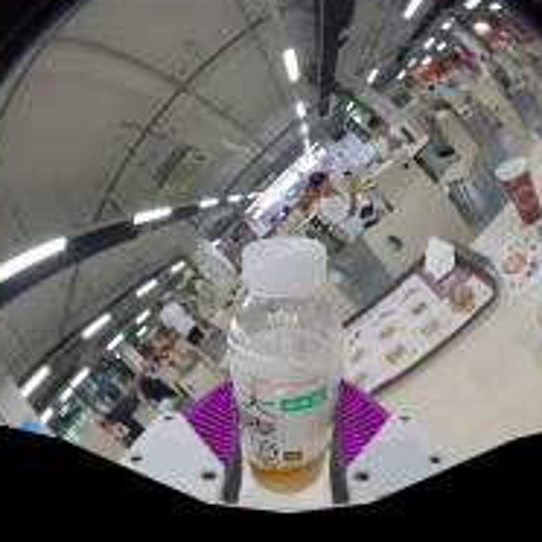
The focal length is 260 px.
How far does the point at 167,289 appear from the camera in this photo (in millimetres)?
7746

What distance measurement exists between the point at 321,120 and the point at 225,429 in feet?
28.37

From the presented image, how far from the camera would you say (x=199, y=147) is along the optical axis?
498.9cm

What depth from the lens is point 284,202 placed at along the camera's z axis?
7570mm

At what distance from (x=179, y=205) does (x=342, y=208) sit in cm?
387.9

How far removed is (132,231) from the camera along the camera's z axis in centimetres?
428.1

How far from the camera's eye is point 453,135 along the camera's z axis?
127.6 centimetres

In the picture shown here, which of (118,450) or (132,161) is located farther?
(132,161)

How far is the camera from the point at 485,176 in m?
1.93

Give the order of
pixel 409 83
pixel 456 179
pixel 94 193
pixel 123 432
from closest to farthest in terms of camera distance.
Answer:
pixel 456 179 → pixel 123 432 → pixel 94 193 → pixel 409 83

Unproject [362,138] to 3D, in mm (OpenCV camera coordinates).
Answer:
(2673, -4029, 6554)

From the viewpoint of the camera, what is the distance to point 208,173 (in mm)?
6259

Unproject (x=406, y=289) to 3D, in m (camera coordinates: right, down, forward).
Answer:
(0.329, 0.044, 0.559)

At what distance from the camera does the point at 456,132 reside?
128.6 cm

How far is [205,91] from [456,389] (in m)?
4.87

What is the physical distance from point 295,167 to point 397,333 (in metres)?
7.75

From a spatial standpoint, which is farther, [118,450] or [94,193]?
[94,193]

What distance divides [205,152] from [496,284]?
19.976ft

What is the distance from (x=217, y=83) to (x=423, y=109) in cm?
512.3

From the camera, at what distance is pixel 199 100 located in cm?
360.9

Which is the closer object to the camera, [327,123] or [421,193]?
[421,193]

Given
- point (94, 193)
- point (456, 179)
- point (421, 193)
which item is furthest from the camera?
point (94, 193)

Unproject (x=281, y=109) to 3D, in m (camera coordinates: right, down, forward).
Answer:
(0.199, -4.454, 5.975)
